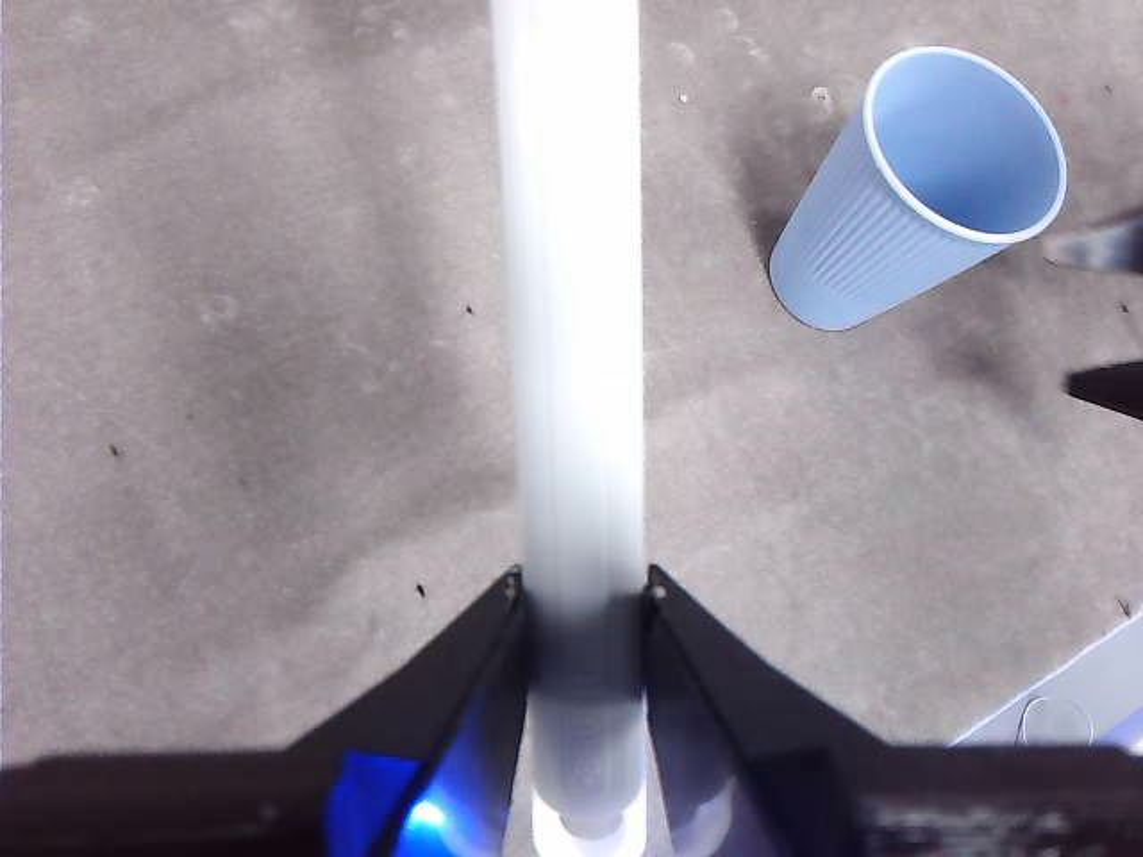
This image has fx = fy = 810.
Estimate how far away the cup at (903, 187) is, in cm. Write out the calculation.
Real size: about 7.5 cm
Opposite edges: (861, 104), (949, 278)
Apparent size = sqrt((949 - 861)^2 + (278 - 104)^2) = 195 px
Distance from the camera = focal length * real size / apparent size = 810 * 7.5 / 195 = 31.2 cm
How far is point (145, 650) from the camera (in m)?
0.283
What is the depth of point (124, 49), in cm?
35.0
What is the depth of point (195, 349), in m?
0.318
